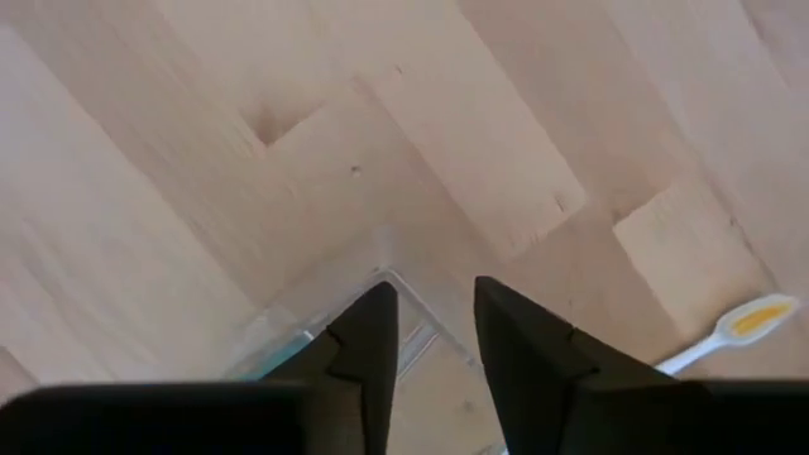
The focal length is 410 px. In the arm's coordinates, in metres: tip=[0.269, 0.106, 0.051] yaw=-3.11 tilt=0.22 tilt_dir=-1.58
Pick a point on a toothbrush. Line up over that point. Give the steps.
Toothbrush: at (754, 317)
Where the gripper would land: (426, 247)
Error right in the image ≈ 0.148 m
Error up in the image ≈ -0.033 m
Image right, in the arm's axes = (cos(yaw), sin(yaw)) = (cos(-3.11), sin(-3.11)) = (-1.000, -0.032)
Image up, in the arm's axes = (-sin(yaw), cos(yaw)) = (0.032, -1.000)
Move = error right * image right + error up * image up = 0.148 * (-1.000, -0.032) + (-0.033) * (0.032, -1.000) = (-0.149, 0.028) m
Target = tip + move = (0.269, 0.106) + (-0.149, 0.028) = (0.120, 0.134) m
Distance to move = sqrt((-0.149)^2 + 0.028^2) = 0.152 m
Lined up already (within 0.02 m)? 0.152 >= 0.02, so no
